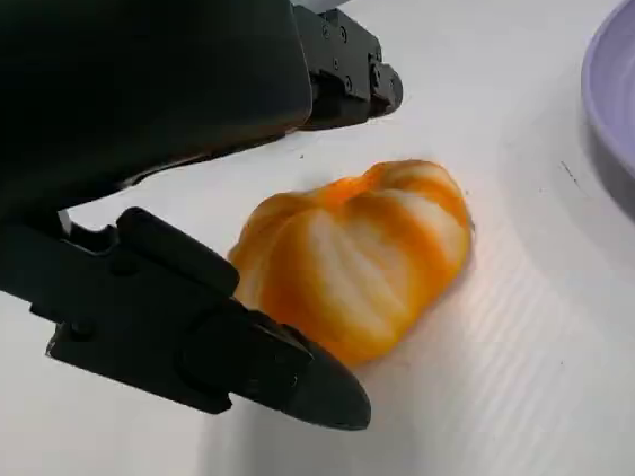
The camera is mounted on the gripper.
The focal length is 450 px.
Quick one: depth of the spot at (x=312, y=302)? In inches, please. ~5.7 inches.
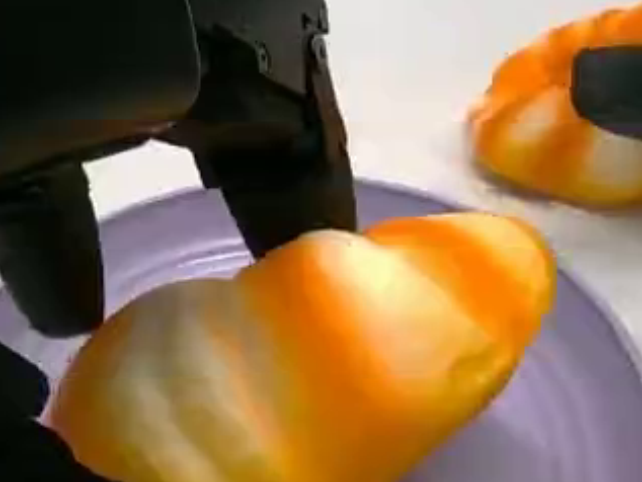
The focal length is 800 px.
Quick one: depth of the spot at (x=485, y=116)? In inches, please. ~12.1 inches.
